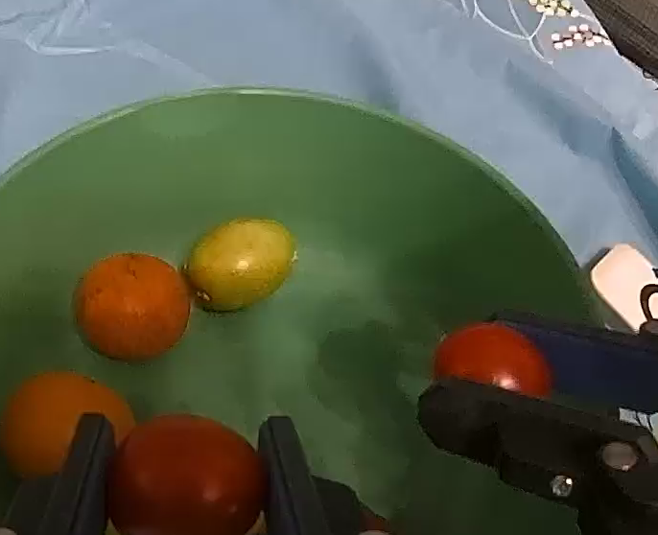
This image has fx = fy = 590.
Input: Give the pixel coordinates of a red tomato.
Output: 185,483
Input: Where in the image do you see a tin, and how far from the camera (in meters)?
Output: Tin not found
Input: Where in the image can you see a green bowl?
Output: 431,196
